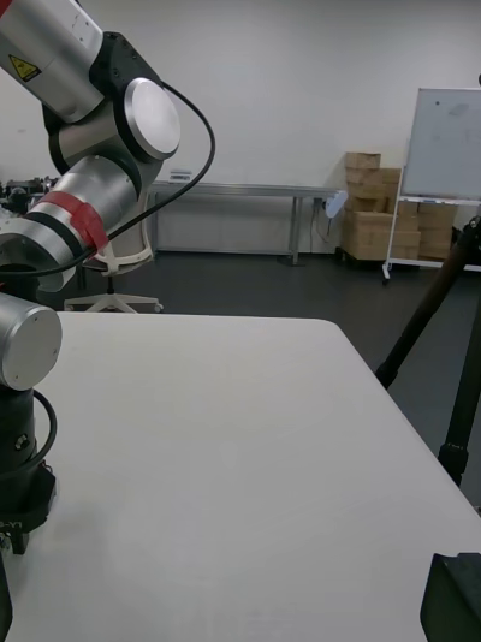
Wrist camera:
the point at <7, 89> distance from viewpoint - 4.71 m.
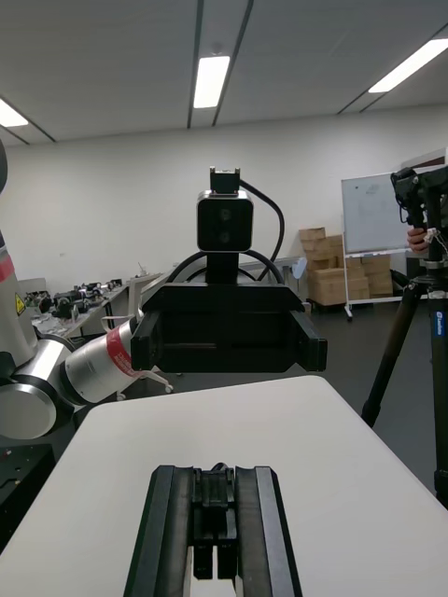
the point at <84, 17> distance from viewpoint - 2.68 m.
